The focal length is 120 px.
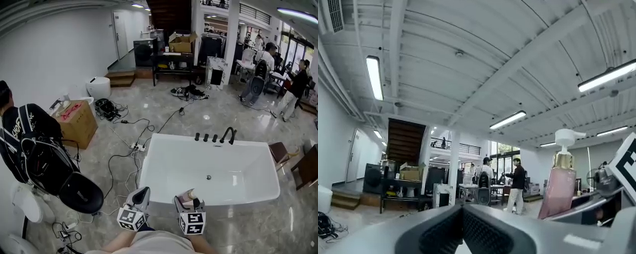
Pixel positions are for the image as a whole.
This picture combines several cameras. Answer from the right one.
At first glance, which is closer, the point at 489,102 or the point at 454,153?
the point at 489,102

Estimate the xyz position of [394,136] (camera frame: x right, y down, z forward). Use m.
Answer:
(-2.871, 0.217, 3.503)

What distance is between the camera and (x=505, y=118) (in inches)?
111.43

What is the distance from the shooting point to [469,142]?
18.242 ft

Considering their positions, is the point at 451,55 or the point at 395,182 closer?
the point at 451,55

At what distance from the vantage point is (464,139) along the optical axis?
545.7 cm

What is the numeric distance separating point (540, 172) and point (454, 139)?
475.3 cm

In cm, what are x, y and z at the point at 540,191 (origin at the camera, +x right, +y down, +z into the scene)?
(336.2, 312.9, 502.5)

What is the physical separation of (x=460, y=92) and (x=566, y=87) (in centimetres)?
214.9

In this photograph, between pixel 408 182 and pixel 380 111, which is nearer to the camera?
pixel 408 182

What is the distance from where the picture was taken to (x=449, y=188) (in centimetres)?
265.7

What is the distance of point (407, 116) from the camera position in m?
3.168

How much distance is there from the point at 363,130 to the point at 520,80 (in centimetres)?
547.9

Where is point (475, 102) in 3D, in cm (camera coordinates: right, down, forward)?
(-2.9, -51.6, 249.0)

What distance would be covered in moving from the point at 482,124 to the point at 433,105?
169.7 centimetres

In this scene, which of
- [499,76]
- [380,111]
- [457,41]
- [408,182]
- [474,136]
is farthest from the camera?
[474,136]

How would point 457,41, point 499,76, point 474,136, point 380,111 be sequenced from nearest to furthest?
point 457,41 → point 499,76 → point 380,111 → point 474,136

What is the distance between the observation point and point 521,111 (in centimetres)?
252.5

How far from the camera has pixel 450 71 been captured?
6.324ft

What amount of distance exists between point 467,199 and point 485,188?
4.368 feet

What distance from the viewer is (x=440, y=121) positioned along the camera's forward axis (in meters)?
3.587

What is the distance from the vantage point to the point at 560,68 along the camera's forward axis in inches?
66.81

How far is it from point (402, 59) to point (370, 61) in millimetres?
518
